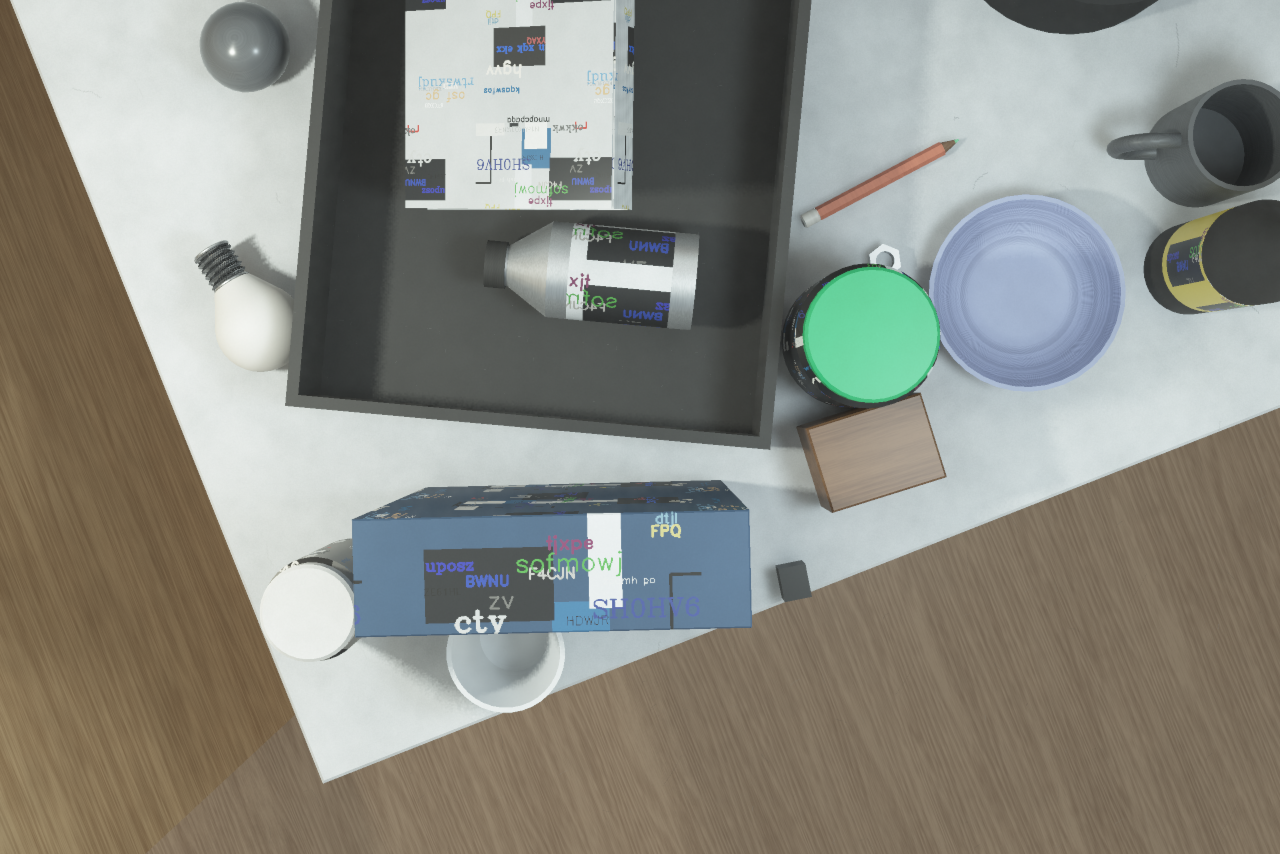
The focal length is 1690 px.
Determine whether the mug seen at (1219, 141) is positioned at a distance of less than 50 centimeters from the camera. Answer in JSON.
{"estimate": false}

Range to the box seen at (553, 560), in cm? A rough figure will do. Answer in JSON.
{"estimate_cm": 83}

What's the camera depth reading for the block seen at (871, 453), in cm? A rough figure will do. Answer in JSON.
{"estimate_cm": 105}

Which lies at a shorter distance from the camera: the jar seen at (861, 337) or the point at (52, 189)? Answer in JSON.
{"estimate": "jar seen at (861, 337)"}

How much distance lies between the mug seen at (1219, 141) and the jar seen at (861, 337), point to point, in cm? A rough figure will do. Answer in JSON.
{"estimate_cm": 31}

